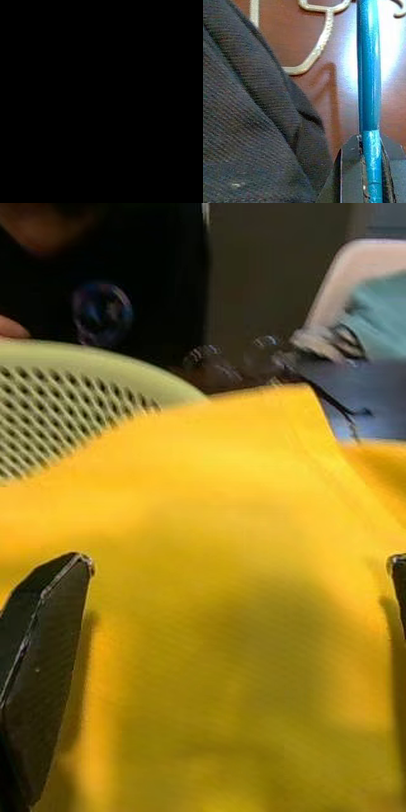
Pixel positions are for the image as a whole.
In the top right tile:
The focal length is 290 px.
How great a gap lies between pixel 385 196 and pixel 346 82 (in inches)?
7.53

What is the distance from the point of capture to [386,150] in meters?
0.088

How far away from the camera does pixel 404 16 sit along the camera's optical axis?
365mm

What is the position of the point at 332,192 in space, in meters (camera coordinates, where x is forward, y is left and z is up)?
(0.076, -0.008, -0.025)

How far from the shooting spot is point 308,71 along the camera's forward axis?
0.261 m

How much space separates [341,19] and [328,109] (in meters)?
0.145

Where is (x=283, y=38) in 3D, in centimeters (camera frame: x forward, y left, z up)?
(28.7, 1.9, 6.2)

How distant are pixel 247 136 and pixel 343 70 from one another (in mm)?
187

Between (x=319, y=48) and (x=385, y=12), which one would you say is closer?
(x=319, y=48)

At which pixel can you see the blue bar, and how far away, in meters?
[368, 46], 0.089 meters

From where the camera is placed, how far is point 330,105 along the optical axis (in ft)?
0.777

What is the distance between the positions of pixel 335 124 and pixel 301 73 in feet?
0.199

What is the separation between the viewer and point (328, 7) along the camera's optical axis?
33.7 centimetres

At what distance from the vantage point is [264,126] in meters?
0.102

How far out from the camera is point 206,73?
0.321ft

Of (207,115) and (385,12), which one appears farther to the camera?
(385,12)

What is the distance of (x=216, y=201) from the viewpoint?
8.3cm

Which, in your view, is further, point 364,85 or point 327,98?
point 327,98
